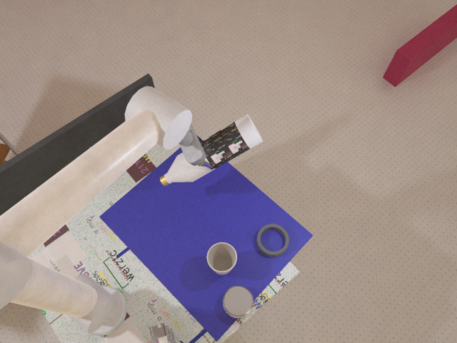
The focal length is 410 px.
distance from camera to the can @ (238, 301)? Tell me briefly. -> The distance between the lens and the can @ (238, 301) is 1134 mm.
farther from camera: the bottle @ (216, 151) than the spot at pixel (32, 31)? -> No
What distance is the cup @ (221, 258) from the camera at? Tell me briefly. -> The z-distance from the camera to the cup @ (221, 258) is 1219 mm.
